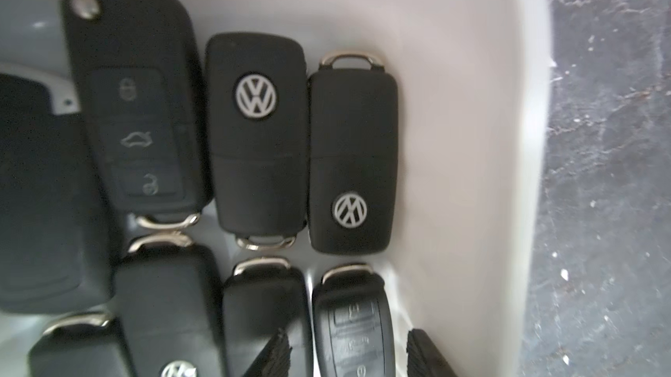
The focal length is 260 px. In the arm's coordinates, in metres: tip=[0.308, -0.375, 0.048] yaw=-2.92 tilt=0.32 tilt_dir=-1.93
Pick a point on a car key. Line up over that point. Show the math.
Car key: pixel (350, 301)
Spot straight below the gripper: (343, 330)
Error right in the picture ≈ 0.002 m
Error up in the picture ≈ 0.011 m
Picture right, in the arm's axes = (cos(yaw), sin(yaw)) = (cos(-2.92), sin(-2.92)) = (-0.976, -0.220)
Picture up, in the arm's axes = (-sin(yaw), cos(yaw)) = (0.220, -0.976)
Move = error right × picture right + error up × picture up = 0.002 × (-0.976, -0.220) + 0.011 × (0.220, -0.976) = (0.000, -0.011) m
Goal = tip + move = (0.308, -0.375) + (0.000, -0.011) = (0.308, -0.386) m
Distance to move = √(0.000² + (-0.011)²) = 0.011 m
Lined up before moving (within 0.02 m)? 0.011 < 0.02, so yes
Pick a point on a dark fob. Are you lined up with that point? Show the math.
Dark fob: pixel (256, 68)
Spot straight below the gripper: (343, 330)
Error right in the picture ≈ -0.027 m
Error up in the picture ≈ 0.090 m
Picture right, in the arm's axes = (cos(yaw), sin(yaw)) = (cos(-2.92), sin(-2.92)) = (-0.976, -0.220)
Picture up, in the arm's axes = (-sin(yaw), cos(yaw)) = (0.220, -0.976)
Move = error right × picture right + error up × picture up = -0.027 × (-0.976, -0.220) + 0.090 × (0.220, -0.976) = (0.046, -0.082) m
Goal = tip + move = (0.308, -0.375) + (0.046, -0.082) = (0.354, -0.457) m
Distance to move = √(0.046² + (-0.082)²) = 0.094 m
Lined up (within 0.02 m)? 0.094 ≥ 0.02, so no
